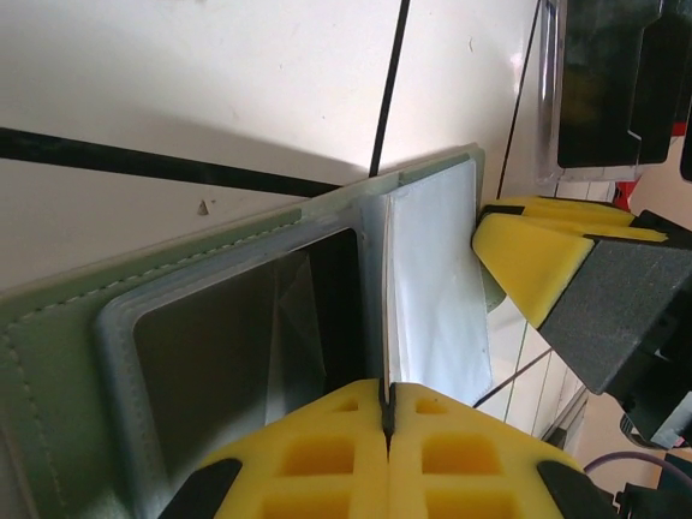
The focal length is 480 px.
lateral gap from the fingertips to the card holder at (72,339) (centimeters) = left 4.9
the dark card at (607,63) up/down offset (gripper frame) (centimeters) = up 4.6
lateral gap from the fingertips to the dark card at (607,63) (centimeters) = right 10.2
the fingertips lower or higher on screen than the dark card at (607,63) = lower
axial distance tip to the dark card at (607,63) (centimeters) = 16.2
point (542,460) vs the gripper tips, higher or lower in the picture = lower
